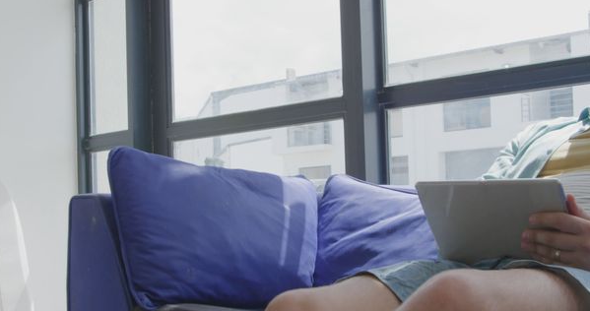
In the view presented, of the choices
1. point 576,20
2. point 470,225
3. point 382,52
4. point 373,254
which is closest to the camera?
point 470,225

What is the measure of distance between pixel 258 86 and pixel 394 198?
1494 millimetres

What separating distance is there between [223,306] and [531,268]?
34.2 inches

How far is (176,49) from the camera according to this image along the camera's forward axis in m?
3.83

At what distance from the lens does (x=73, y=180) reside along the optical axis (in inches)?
159

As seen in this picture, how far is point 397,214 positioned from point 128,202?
0.65 meters

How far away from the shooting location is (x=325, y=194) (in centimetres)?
224

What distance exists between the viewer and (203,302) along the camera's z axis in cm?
183

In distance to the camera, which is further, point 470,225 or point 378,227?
point 378,227

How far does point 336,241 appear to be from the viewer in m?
2.07

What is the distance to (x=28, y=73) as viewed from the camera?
154 inches

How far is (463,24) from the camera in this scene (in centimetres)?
278

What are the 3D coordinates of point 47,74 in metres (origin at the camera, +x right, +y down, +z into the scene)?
(-1.18, -0.39, 3.98)

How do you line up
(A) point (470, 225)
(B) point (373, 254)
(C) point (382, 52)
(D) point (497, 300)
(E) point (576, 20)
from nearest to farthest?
(D) point (497, 300), (A) point (470, 225), (B) point (373, 254), (E) point (576, 20), (C) point (382, 52)

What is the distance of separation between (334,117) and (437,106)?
1.35ft

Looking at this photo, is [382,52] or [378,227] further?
[382,52]

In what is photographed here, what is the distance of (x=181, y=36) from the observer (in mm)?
3818

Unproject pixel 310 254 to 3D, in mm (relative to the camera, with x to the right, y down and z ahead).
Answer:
(39, 245, 2055)

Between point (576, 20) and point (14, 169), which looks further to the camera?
point (14, 169)

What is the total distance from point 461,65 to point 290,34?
0.85 metres

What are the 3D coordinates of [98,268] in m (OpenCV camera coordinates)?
(-0.45, 0.26, 1.92)

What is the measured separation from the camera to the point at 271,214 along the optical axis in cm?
201

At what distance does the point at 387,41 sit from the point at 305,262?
122 cm
